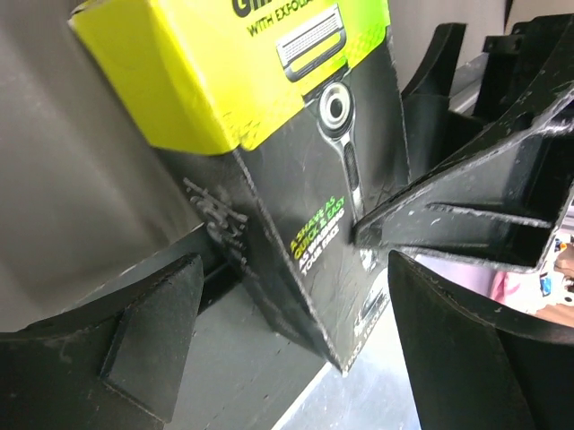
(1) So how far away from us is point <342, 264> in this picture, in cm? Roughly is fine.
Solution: It's roughly 16 centimeters from the lens.
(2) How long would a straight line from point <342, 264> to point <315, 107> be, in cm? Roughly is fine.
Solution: Looks like 7 centimeters.
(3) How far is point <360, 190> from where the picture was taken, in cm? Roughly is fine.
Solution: Around 16 centimeters.
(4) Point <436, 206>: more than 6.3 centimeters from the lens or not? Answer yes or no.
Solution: yes
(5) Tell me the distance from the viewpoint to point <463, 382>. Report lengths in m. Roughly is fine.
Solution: Close to 0.08 meters.
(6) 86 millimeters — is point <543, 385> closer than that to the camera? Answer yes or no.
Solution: yes
